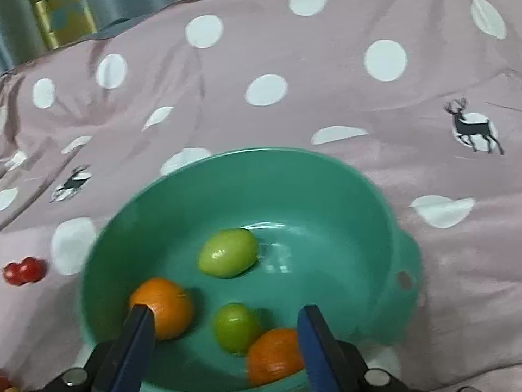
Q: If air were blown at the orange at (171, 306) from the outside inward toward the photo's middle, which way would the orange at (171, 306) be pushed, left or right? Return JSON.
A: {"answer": "right"}
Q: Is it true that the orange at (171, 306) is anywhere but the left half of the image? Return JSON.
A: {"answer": "no"}
